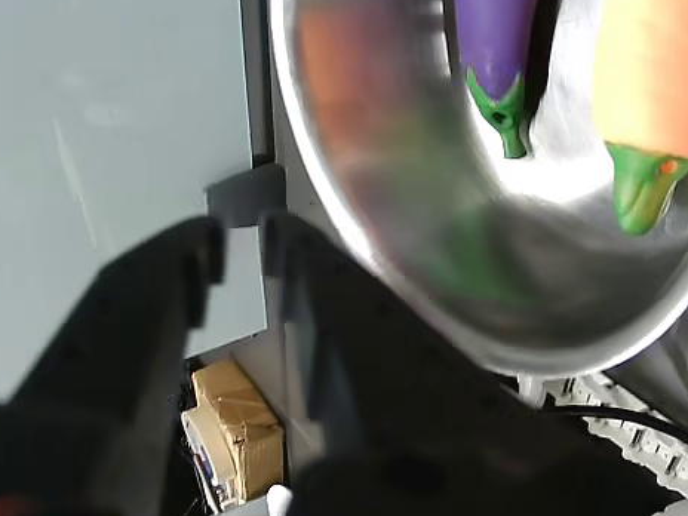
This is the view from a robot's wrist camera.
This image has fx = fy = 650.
dist pixel (488, 150) to pixel (61, 58) (cm): 30.9
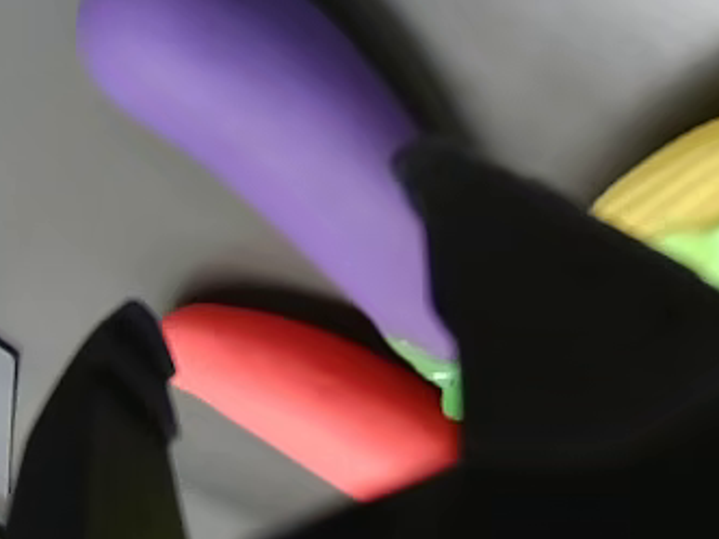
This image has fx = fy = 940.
dist pixel (295, 412) to pixel (200, 280) (cm): 5.1
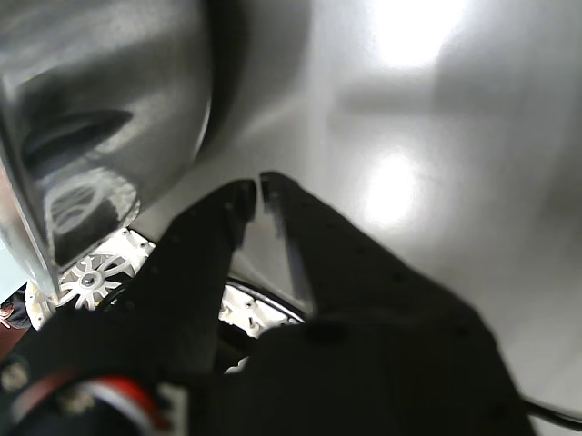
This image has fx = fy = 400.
dist pixel (266, 264) to pixel (103, 56) (cm): 15.0
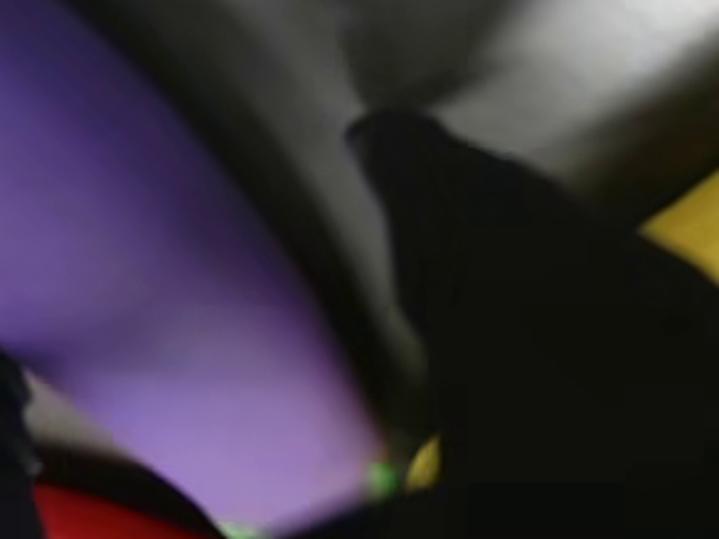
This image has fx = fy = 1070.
dist pixel (695, 47) to pixel (439, 70) (cm): 3.0
